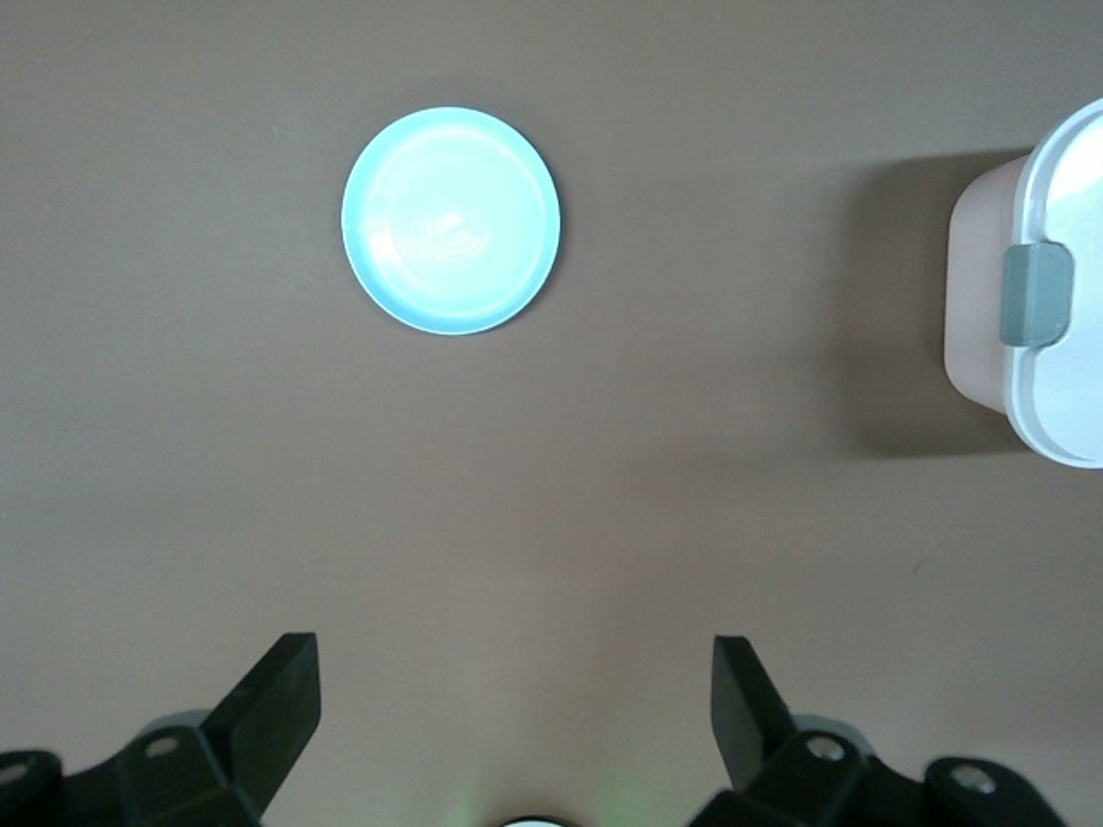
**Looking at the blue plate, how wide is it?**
18.6cm.

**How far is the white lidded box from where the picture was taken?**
41.9cm.

